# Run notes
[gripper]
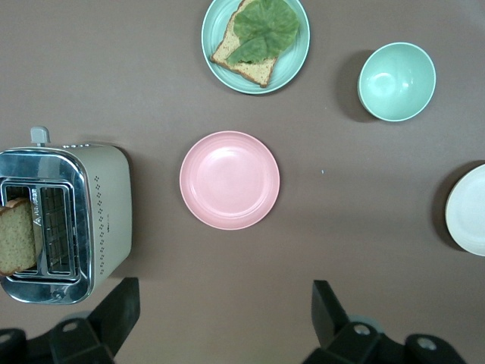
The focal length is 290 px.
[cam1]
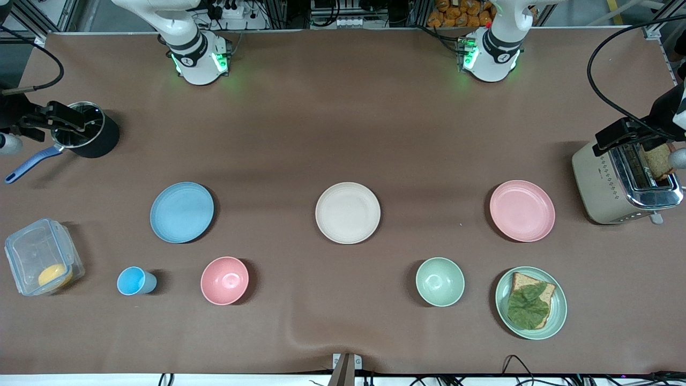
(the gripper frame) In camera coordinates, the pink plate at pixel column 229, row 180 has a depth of 60.3 cm.
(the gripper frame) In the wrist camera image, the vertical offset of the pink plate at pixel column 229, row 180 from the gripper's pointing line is 3.4 cm up.
